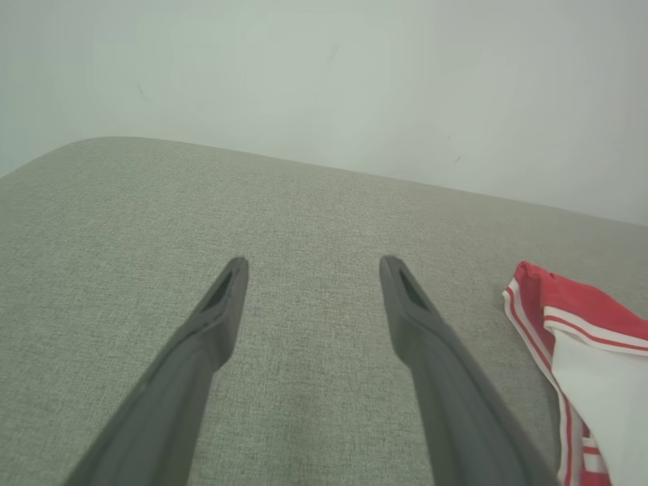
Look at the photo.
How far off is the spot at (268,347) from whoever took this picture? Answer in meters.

approximately 0.200 m

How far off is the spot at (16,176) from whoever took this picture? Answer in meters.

approximately 0.311 m

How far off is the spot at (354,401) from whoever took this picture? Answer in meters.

approximately 0.185 m

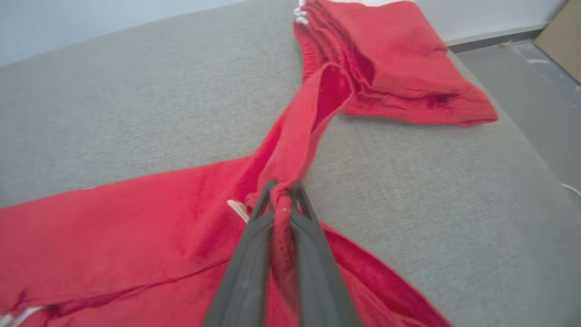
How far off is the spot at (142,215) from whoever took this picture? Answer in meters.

approximately 0.168 m

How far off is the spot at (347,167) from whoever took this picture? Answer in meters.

approximately 0.184 m

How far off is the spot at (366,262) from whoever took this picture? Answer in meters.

approximately 0.156 m

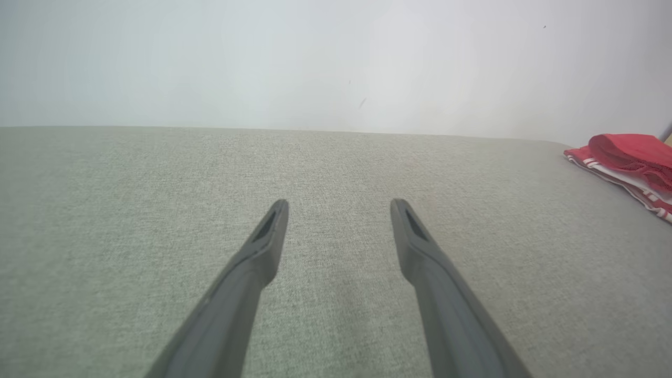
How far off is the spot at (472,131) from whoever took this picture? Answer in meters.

approximately 0.613 m

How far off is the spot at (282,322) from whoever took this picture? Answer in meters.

approximately 0.125 m

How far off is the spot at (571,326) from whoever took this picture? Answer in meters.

approximately 0.153 m

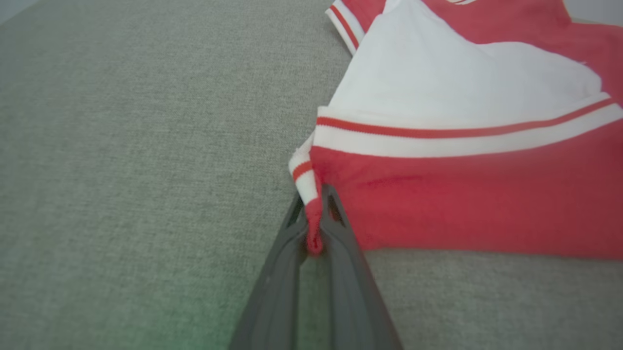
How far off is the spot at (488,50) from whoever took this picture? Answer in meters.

approximately 0.146 m

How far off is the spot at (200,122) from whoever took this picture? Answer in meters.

approximately 0.121 m

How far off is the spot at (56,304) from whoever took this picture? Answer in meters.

approximately 0.087 m

